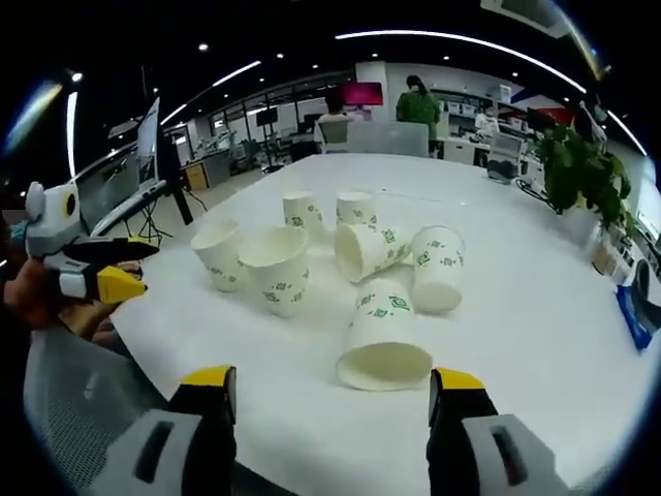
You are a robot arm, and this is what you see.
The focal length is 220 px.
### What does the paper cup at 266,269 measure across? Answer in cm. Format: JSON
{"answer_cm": 5.9}

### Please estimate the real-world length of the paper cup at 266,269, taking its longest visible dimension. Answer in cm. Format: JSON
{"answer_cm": 9.9}

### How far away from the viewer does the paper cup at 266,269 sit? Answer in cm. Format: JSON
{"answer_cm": 19.1}

